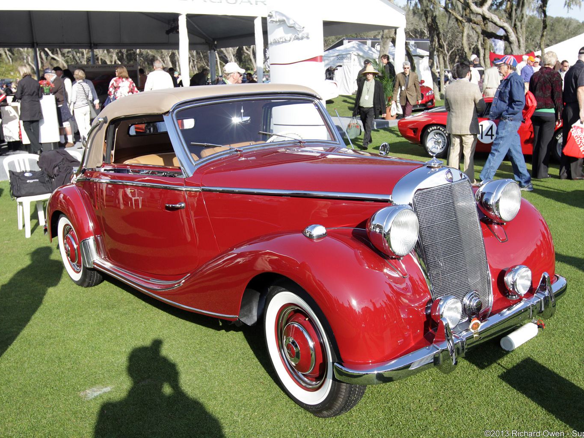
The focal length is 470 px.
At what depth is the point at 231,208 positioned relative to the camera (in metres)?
3.06

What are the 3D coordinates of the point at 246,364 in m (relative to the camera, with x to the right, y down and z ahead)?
(-0.30, 0.94, 3.08)

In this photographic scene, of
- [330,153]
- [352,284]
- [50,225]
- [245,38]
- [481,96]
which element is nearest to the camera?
[352,284]

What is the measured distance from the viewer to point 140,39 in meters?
19.0

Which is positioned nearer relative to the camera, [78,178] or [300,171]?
[300,171]

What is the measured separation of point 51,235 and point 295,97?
2917 mm

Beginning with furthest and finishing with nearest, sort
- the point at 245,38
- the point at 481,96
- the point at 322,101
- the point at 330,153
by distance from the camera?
1. the point at 245,38
2. the point at 481,96
3. the point at 322,101
4. the point at 330,153

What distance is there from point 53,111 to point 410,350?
35.8 feet

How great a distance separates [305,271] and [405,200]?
65cm

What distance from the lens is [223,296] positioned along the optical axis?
113 inches

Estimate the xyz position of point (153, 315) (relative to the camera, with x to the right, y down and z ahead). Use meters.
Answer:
(-1.13, 0.79, 3.88)

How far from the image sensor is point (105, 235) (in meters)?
4.14

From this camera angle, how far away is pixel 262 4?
1257 cm

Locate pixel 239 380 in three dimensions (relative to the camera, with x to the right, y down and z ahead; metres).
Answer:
(-0.32, 0.99, 2.92)

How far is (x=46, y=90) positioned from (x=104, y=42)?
28.3ft

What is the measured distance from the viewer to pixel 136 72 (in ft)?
57.4

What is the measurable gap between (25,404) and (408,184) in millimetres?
2536

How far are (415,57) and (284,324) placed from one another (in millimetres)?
28262

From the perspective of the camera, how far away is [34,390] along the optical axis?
2924mm

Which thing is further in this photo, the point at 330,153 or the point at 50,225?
the point at 50,225

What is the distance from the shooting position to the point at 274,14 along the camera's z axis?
833 cm

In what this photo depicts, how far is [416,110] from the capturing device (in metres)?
18.2

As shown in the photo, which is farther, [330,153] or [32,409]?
[330,153]
